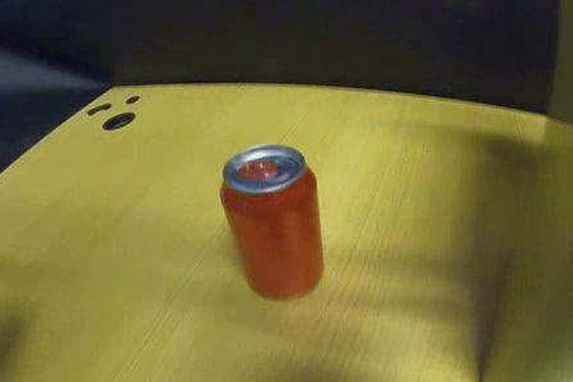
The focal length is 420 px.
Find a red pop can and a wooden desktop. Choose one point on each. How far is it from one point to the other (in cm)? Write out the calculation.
Red pop can: pixel (273, 222), depth ≈ 25.9 cm
Wooden desktop: pixel (51, 289), depth ≈ 37.3 cm
Offset in the image plane ≈ 22.2 cm
Depth offset = 37.3 - 25.9 = 11.4 cm
Total distance = √(offset in the image plane² + depth offset²) = √(22.2² + 11.4²) = 25.0 cm
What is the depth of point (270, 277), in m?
0.30
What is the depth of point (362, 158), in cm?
42.4
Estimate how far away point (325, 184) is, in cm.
40.6
